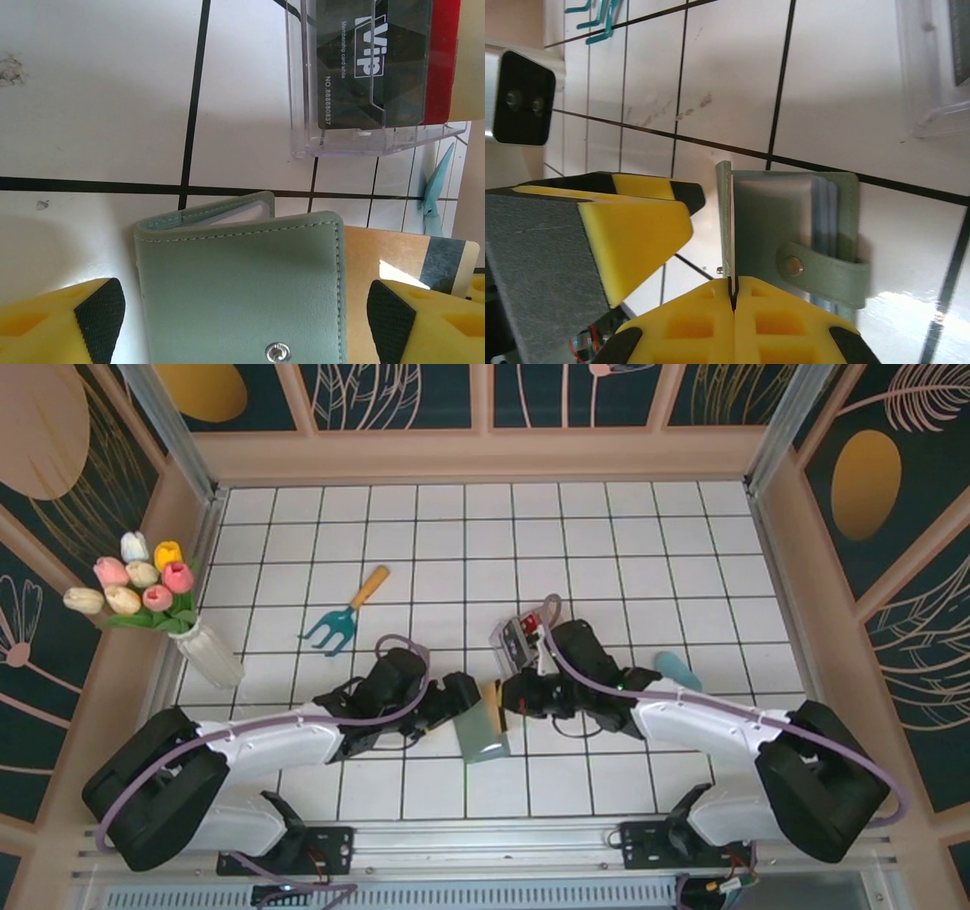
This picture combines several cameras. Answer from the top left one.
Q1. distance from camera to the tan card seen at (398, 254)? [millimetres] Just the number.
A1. 106

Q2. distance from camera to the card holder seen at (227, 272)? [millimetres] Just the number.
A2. 111

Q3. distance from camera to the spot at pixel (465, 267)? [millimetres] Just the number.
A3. 105

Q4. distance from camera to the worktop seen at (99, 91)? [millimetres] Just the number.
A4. 100

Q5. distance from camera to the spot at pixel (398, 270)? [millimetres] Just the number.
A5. 107

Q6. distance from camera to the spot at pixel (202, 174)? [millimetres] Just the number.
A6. 134

